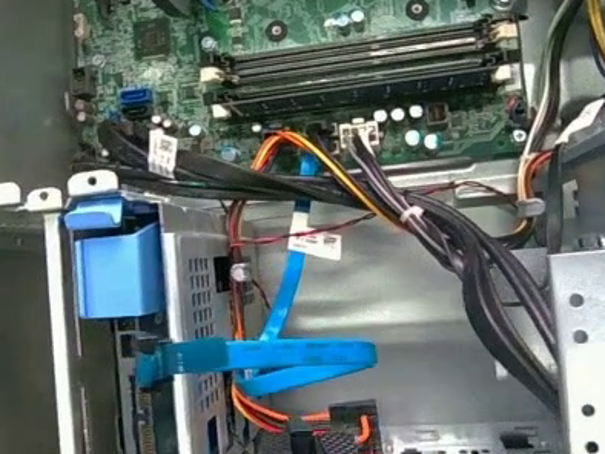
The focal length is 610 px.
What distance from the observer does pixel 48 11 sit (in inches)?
12.64

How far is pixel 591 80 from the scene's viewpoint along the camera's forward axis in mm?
316

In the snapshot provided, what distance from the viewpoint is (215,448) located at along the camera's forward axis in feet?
0.766

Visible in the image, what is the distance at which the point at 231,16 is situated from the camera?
0.334 m

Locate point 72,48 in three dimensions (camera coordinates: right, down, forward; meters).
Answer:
(-0.134, -0.104, 0.347)

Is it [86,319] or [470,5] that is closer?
[86,319]

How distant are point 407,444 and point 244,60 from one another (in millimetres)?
223

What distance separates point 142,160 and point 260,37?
0.107 meters

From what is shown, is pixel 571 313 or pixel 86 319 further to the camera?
pixel 86 319

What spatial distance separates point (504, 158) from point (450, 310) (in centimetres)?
8.4

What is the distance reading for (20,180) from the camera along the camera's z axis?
0.274 m

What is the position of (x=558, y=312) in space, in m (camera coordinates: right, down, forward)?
(0.070, 0.023, 0.171)

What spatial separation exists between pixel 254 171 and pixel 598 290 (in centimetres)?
14.4

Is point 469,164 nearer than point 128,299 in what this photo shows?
No

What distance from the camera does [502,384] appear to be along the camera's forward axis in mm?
325

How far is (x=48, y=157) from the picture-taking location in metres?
0.305

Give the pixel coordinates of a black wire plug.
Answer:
(338, 424)

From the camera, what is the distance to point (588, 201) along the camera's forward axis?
236 millimetres
